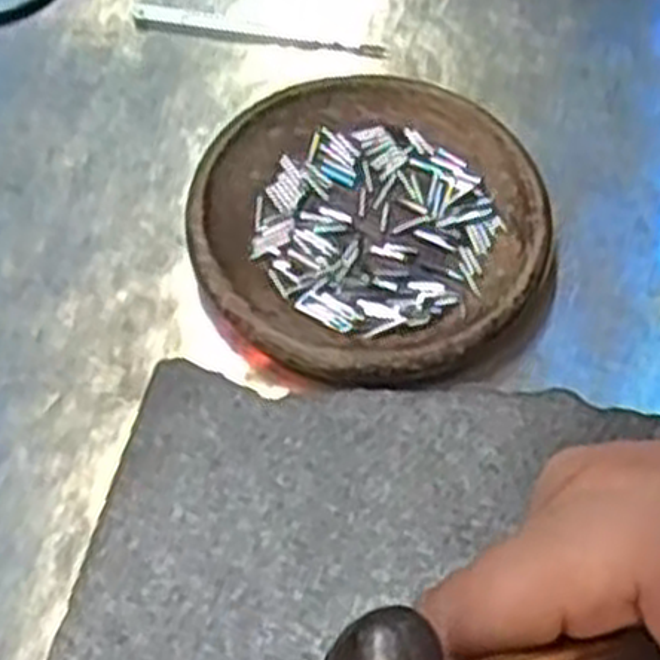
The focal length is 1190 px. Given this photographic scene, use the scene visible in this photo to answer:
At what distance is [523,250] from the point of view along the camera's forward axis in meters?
0.379

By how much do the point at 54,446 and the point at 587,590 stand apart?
20.3 centimetres

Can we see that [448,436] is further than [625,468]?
Yes

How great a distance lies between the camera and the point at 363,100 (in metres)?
0.411

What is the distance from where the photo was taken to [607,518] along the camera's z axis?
0.723ft

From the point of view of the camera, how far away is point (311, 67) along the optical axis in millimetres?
435

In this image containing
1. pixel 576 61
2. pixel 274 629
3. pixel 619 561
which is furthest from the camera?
pixel 576 61

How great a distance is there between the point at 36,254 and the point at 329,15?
140mm

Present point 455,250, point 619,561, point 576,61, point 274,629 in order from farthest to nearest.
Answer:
point 576,61, point 455,250, point 274,629, point 619,561

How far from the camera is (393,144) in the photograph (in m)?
0.409

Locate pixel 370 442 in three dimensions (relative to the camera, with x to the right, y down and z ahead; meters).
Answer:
(0.011, 0.029, 0.307)

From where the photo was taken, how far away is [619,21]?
17.34 inches

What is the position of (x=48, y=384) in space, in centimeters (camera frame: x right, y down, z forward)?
(-8.9, 1.7, 38.2)

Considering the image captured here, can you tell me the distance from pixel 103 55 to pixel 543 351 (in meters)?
0.195

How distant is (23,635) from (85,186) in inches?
6.13

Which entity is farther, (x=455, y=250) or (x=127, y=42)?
(x=127, y=42)

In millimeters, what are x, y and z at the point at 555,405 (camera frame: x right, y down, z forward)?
(60, 20, 311)

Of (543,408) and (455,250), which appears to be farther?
(455,250)

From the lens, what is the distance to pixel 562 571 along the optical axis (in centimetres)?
21.9

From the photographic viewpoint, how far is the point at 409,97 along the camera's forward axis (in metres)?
0.410

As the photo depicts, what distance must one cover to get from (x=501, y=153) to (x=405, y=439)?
0.434 ft

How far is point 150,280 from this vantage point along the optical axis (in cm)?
39.8

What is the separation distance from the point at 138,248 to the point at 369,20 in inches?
4.90
